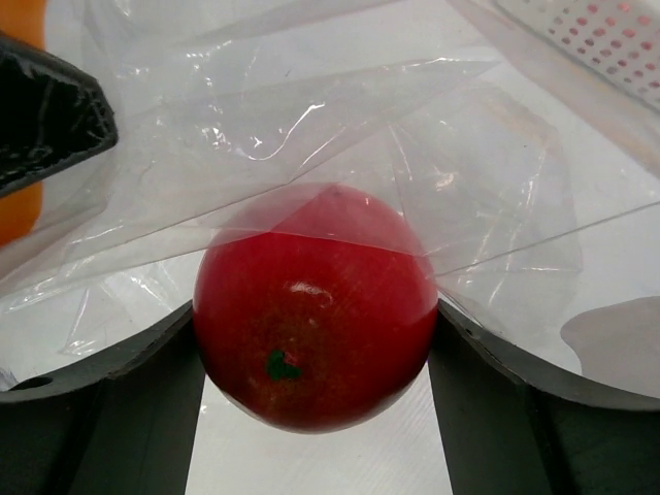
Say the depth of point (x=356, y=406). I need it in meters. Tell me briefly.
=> From where the picture was taken, point (x=356, y=406) is about 0.108 m away.
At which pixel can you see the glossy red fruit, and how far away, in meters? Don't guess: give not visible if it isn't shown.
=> (x=315, y=309), 0.100 m
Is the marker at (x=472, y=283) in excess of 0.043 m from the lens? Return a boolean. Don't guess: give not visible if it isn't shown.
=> not visible
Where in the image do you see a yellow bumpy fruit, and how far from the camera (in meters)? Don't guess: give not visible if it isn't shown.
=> not visible
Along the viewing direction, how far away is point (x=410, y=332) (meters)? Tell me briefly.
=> Along the camera's viewing axis, point (x=410, y=332) is 0.110 m out.
